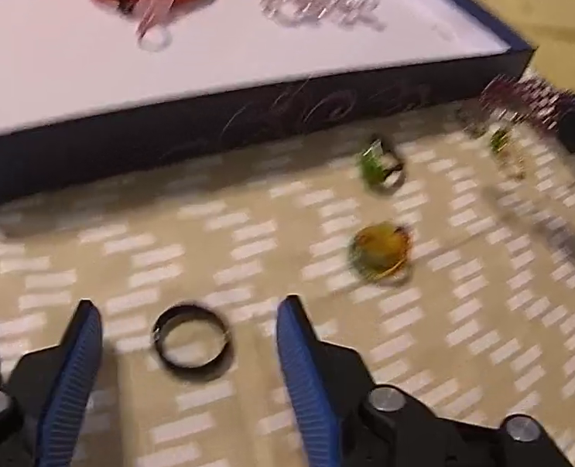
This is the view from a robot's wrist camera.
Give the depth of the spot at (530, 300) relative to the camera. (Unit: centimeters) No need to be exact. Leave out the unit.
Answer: 17
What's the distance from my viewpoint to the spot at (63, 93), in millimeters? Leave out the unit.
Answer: 179
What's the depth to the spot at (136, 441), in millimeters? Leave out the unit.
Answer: 112
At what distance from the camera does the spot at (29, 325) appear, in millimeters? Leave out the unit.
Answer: 121
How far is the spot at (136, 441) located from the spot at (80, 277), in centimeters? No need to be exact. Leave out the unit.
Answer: 5
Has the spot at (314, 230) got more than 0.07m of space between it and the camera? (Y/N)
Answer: Y
